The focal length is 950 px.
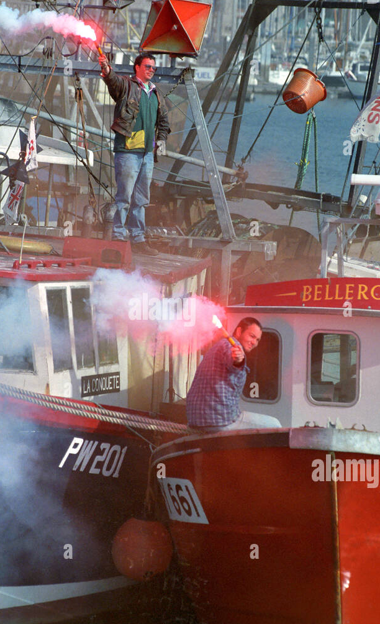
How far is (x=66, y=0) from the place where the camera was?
5732cm

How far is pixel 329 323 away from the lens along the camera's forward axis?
351 inches

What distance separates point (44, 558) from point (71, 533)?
343mm

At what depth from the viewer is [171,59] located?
12.2 m

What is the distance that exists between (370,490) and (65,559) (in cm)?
319

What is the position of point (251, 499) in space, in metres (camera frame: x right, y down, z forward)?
(0.51, 1.56, 7.88)

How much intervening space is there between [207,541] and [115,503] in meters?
1.23

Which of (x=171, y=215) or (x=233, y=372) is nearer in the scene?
(x=233, y=372)

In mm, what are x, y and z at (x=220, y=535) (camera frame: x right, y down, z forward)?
(261, 1935, 8202)

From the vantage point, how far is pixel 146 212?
60.4 ft

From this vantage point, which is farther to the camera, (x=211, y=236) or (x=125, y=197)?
(x=211, y=236)

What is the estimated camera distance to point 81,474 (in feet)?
29.0

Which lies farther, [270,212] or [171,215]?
[270,212]

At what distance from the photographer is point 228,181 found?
18201mm

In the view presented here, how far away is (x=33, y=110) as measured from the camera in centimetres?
2705

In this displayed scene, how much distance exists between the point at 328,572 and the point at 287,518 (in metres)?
0.54

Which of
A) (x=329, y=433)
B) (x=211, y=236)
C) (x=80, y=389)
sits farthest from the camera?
(x=211, y=236)

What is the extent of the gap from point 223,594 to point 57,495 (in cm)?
178

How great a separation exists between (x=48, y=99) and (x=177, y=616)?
1179 inches

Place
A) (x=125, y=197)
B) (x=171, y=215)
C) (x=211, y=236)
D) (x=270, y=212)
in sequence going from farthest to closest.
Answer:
(x=270, y=212) → (x=171, y=215) → (x=211, y=236) → (x=125, y=197)

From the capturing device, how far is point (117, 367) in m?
9.73

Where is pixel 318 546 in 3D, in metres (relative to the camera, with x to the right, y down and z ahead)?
(1.04, 1.89, 7.66)

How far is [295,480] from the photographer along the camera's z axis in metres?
7.61
